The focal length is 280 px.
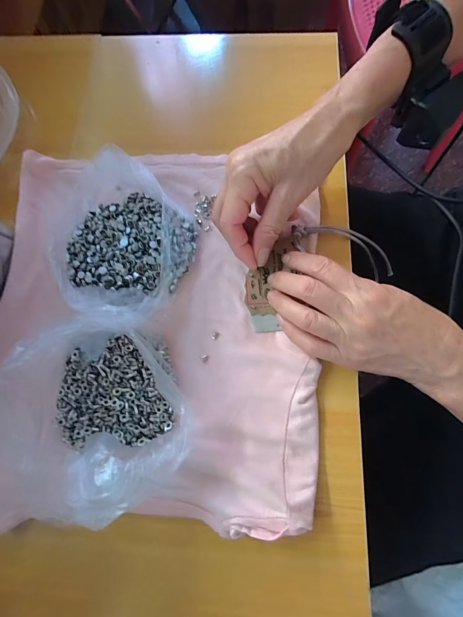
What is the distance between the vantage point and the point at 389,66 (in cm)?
19.5

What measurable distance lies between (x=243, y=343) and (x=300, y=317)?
0.058m

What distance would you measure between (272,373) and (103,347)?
141 mm

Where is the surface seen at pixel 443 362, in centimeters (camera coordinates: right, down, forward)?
(15.0, 3.8, 19.9)

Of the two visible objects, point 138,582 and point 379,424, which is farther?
point 379,424

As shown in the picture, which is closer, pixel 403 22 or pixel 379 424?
pixel 403 22

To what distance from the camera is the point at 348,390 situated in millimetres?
231

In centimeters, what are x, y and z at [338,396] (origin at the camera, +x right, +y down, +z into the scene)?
(8.7, 7.1, 23.1)

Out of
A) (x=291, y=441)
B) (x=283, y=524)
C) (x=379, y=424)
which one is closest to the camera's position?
(x=283, y=524)

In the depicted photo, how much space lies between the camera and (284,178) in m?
0.208

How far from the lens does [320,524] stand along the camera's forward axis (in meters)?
0.211

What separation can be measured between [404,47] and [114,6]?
0.655m

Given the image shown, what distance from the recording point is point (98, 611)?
205 mm

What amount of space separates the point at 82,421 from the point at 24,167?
0.830ft

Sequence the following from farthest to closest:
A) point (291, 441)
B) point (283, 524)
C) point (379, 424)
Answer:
1. point (379, 424)
2. point (291, 441)
3. point (283, 524)

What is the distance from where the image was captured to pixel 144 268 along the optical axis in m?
0.257

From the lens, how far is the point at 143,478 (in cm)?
18.0

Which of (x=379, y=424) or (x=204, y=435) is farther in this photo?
(x=379, y=424)

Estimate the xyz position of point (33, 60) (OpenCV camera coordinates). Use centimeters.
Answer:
(-24.7, -31.0, 35.3)

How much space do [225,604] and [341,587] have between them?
0.082 meters

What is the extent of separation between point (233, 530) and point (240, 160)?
0.855 ft

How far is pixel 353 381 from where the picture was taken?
23.1 cm

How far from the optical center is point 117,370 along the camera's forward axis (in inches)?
9.09
